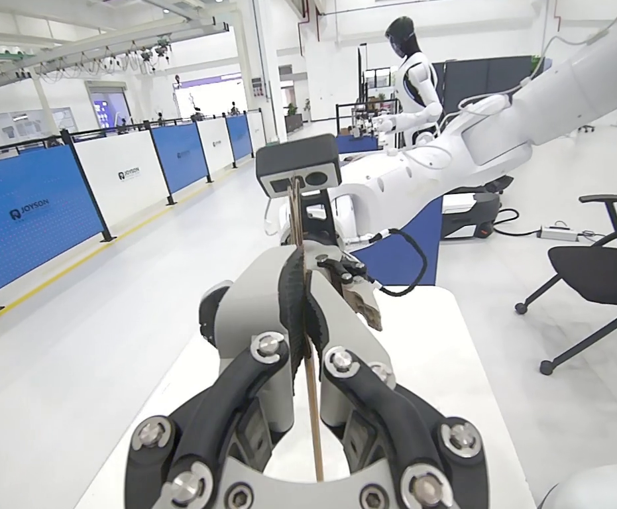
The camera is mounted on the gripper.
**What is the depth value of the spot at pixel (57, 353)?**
Approximately 1.75m.

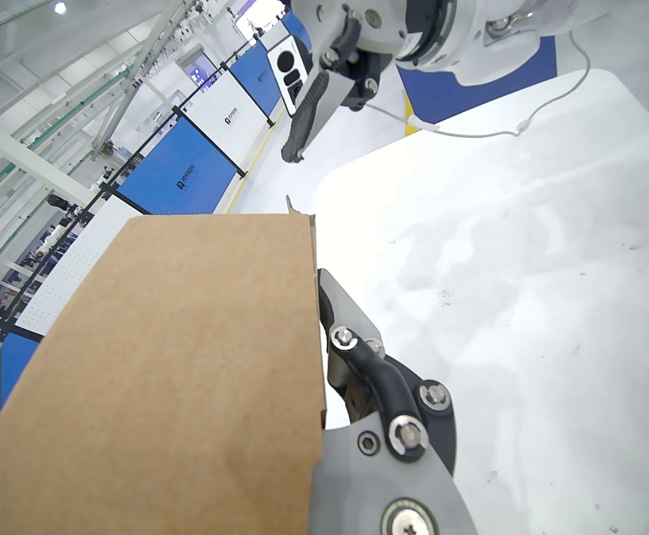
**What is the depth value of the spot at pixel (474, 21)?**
Approximately 0.15m.

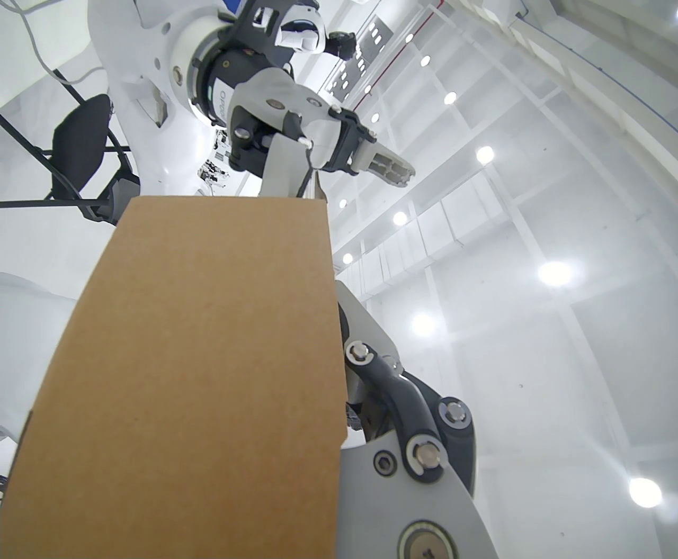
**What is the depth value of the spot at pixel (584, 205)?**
Approximately 3.24m.

